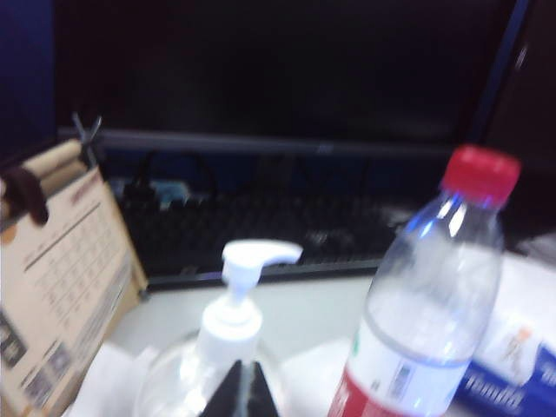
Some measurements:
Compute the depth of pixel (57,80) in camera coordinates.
13.4in.
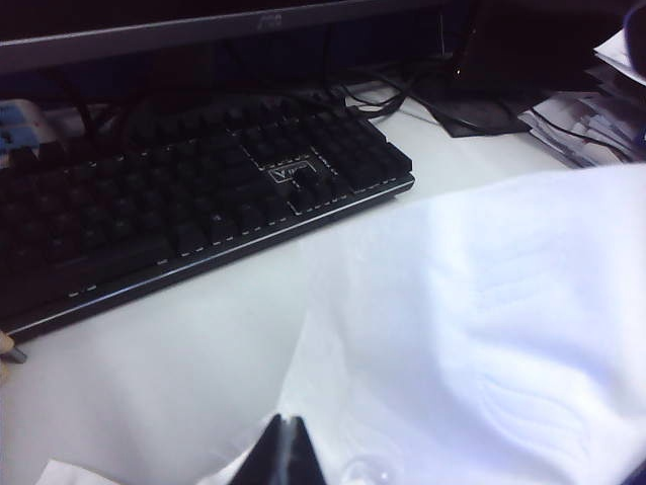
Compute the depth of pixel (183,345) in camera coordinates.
10.7in.
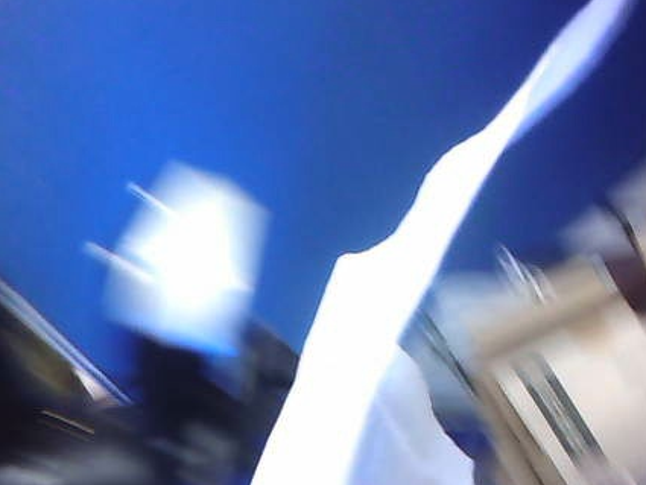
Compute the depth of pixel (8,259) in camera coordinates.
20.0in.
